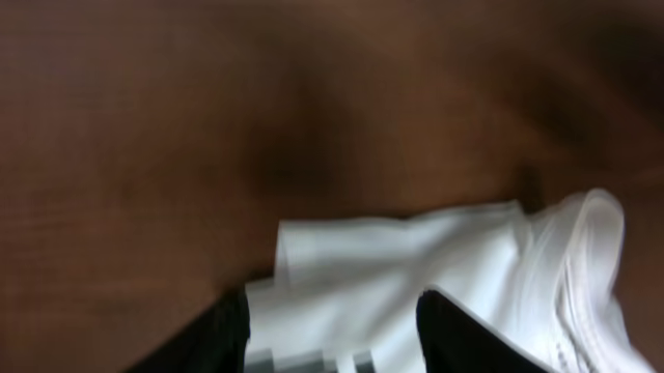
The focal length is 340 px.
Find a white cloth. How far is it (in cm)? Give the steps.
Location: (360, 265)
Edges: (273, 281), (612, 281)
Apparent size = 612 - 273 = 339 px
Actual size ≈ 22.6 cm
Depth = focal length · actual size / apparent size = 340 · 22.6 / 339 = 22.7 cm
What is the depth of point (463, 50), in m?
0.26
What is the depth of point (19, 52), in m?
0.22
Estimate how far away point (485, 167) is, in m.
0.24
